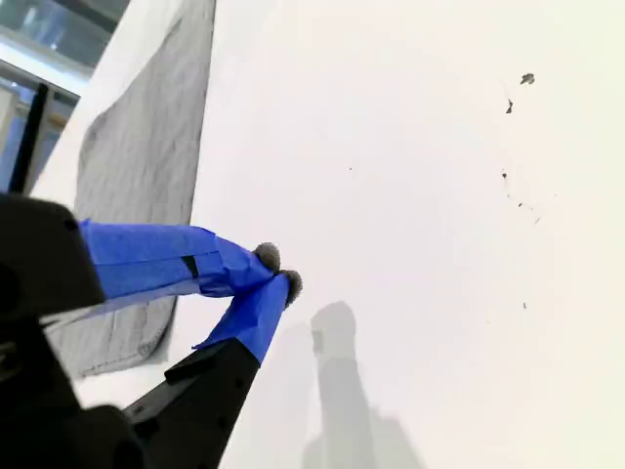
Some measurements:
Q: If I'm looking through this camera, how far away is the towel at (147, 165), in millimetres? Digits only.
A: 347
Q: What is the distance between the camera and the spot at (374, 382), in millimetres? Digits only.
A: 132
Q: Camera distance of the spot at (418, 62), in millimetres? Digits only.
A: 154
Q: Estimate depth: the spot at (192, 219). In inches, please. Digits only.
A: 10
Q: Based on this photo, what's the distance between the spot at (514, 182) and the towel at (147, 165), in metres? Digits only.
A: 0.30
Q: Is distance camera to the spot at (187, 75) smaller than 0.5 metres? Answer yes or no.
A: Yes
